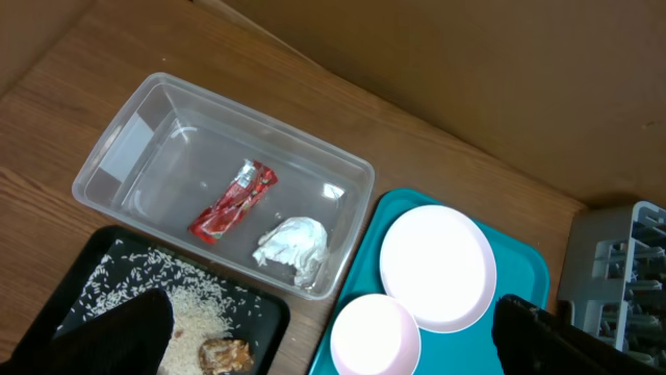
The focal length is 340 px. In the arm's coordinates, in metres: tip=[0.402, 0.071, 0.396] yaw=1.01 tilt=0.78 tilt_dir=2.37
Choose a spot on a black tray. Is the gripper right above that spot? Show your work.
Black tray: pixel (260, 316)
Where the gripper would land: (273, 297)
Error right in the picture: about -0.015 m
Error up in the picture: about -0.025 m
Picture right, in the arm's axes = (cos(yaw), sin(yaw)) = (cos(1.01), sin(1.01)) = (0.532, 0.847)
Picture up, in the arm's axes = (-sin(yaw), cos(yaw)) = (-0.847, 0.532)
Move = error right * picture right + error up * picture up = -0.015 * (0.532, 0.847) + (-0.025) * (-0.847, 0.532) = (0.013, -0.026) m
Goal = tip + move = (0.402, 0.071) + (0.013, -0.026) = (0.415, 0.045) m
Distance to move = sqrt(0.013^2 + (-0.026)^2) = 0.029 m
Lined up (within 0.02 m)? 0.029 >= 0.02, so no
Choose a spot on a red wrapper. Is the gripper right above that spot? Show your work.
Red wrapper: pixel (255, 178)
Where the gripper would land: (273, 297)
Error right in the picture: about -0.036 m
Error up in the picture: about 0.161 m
Picture right, in the arm's axes = (cos(yaw), sin(yaw)) = (cos(1.01), sin(1.01)) = (0.532, 0.847)
Picture up, in the arm's axes = (-sin(yaw), cos(yaw)) = (-0.847, 0.532)
Move = error right * picture right + error up * picture up = -0.036 * (0.532, 0.847) + 0.161 * (-0.847, 0.532) = (-0.156, 0.055) m
Goal = tip + move = (0.402, 0.071) + (-0.156, 0.055) = (0.246, 0.126) m
Distance to move = sqrt((-0.156)^2 + 0.055^2) = 0.165 m
Lined up (within 0.02 m)? 0.165 >= 0.02, so no
